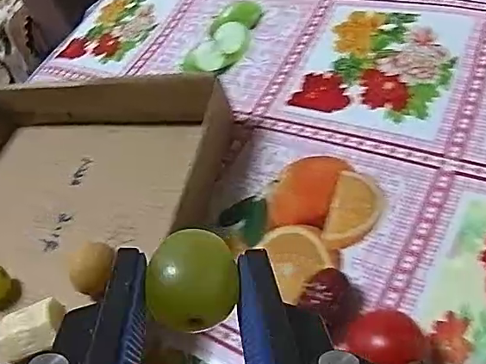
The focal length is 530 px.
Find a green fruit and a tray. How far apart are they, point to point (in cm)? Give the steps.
Green fruit: at (193, 279), depth ~ 11.1 cm
Tray: at (88, 96), depth ~ 35.7 cm
Gap in the image plane ~ 8.7 cm
Depth gap = 35.7 - 11.1 = 24.6 cm
Distance = sqrt(gap in the image plane**2 + depth gap**2) = sqrt(8.7**2 + 24.6**2) = 26.1 cm
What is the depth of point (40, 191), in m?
0.35
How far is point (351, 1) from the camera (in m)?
0.35
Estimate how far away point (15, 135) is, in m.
0.41
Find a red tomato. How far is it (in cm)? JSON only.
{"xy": [385, 339], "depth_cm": 17.2}
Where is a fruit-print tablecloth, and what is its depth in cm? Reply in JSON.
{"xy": [476, 70], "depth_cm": 26.6}
